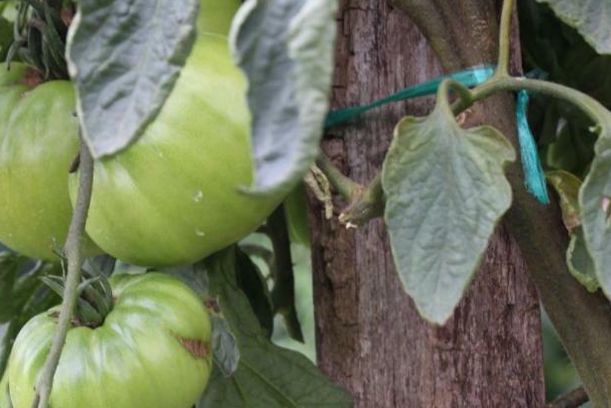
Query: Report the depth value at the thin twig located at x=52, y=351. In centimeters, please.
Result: ~64.0 centimeters.
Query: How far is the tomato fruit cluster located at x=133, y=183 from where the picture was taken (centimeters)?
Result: ~66.7 centimeters.
